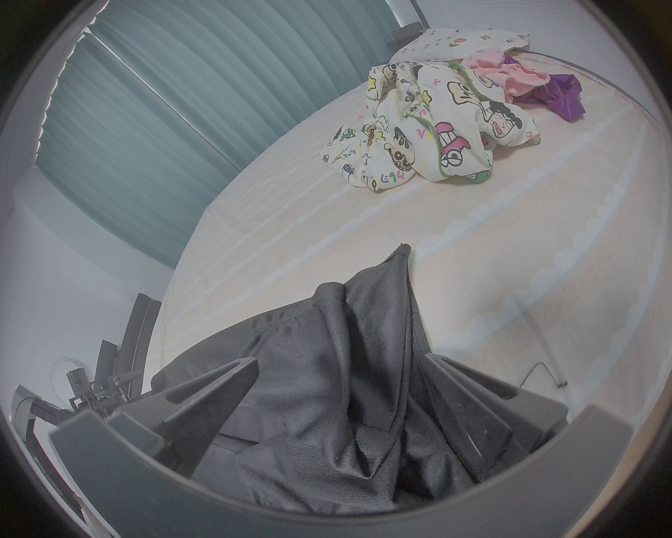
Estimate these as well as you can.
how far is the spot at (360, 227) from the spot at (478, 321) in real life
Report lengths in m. Estimated: 0.143m.
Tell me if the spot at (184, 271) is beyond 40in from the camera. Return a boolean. False
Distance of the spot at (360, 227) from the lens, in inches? Roughly 7.7in from the viewpoint.
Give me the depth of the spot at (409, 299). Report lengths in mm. About 129mm from the camera.
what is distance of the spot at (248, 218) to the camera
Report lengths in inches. Roughly 16.3in from the viewpoint.
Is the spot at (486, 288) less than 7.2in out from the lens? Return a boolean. True
